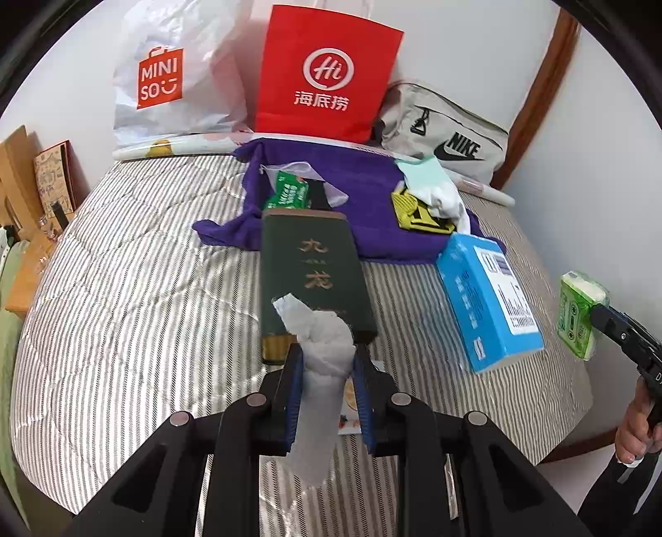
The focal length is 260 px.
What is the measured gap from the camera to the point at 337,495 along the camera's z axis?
0.147 meters

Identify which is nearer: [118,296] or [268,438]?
[268,438]

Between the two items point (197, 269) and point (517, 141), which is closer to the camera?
point (197, 269)

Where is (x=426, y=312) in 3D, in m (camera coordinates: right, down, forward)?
(0.111, 0.028, 0.268)

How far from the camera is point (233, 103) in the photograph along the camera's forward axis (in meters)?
0.332

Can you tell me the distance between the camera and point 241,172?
34.0cm

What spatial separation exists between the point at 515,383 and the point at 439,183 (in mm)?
290

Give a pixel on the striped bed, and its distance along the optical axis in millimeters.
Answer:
[123, 289], 198 millimeters

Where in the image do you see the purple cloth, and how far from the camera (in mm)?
[364,194], 359 mm

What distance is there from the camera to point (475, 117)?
405 millimetres

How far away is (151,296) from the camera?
20.3cm

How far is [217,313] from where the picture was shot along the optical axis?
0.213 meters

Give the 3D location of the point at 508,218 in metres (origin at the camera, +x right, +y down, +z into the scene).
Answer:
(0.458, -0.174, 0.504)

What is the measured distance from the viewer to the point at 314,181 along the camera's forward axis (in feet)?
1.076

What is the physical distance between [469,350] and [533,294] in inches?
10.04

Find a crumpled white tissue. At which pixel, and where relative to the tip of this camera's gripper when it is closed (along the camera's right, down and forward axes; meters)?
[322, 355], offset (-0.002, -0.005, -0.022)

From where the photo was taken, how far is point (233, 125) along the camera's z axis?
14.09 inches

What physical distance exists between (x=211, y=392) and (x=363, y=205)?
0.963ft

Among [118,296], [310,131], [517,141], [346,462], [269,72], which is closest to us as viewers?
[346,462]

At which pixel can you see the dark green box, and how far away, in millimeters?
[310, 273], 180 millimeters

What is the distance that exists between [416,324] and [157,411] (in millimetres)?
259
